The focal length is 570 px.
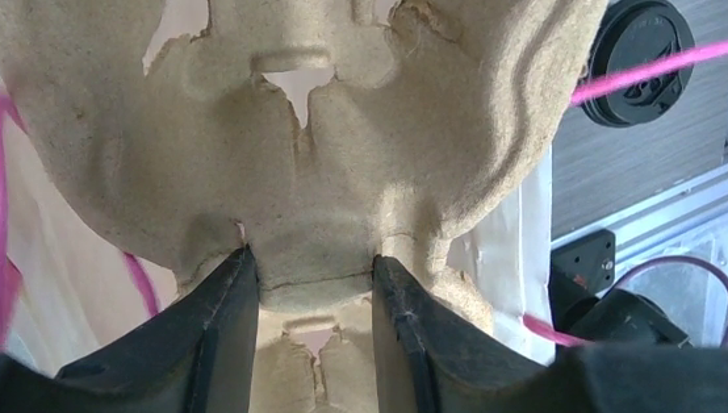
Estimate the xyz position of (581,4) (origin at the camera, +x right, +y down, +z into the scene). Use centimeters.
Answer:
(3.9, -3.7, 10.5)

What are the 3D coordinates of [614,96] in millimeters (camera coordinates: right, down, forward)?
(166, -73, 389)

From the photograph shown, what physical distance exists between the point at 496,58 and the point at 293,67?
0.049 metres

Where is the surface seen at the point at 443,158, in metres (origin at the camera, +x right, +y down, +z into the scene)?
(0.018, -0.011, 0.134)

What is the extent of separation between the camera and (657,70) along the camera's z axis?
0.388m

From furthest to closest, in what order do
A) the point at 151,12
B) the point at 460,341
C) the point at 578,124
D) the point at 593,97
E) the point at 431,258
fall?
the point at 578,124
the point at 593,97
the point at 431,258
the point at 151,12
the point at 460,341

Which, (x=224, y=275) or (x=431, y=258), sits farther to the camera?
(x=431, y=258)

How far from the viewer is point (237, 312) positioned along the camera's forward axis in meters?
0.109

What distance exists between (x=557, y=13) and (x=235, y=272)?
0.082m

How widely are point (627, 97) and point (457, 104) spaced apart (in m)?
0.317

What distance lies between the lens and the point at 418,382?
0.077 meters

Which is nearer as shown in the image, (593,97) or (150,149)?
(150,149)

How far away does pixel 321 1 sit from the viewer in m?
0.128

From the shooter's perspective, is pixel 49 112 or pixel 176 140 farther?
pixel 176 140

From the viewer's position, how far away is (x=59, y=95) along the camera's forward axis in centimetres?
10.0

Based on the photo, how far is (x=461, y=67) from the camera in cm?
12.3

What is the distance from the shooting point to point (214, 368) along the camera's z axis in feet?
0.280

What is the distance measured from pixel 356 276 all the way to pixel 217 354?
0.059 metres

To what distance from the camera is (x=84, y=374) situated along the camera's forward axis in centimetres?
7.0

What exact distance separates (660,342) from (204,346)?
0.461 metres

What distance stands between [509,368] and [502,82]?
0.206 ft

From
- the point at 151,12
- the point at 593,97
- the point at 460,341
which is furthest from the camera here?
the point at 593,97

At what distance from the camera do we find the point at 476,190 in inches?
5.23
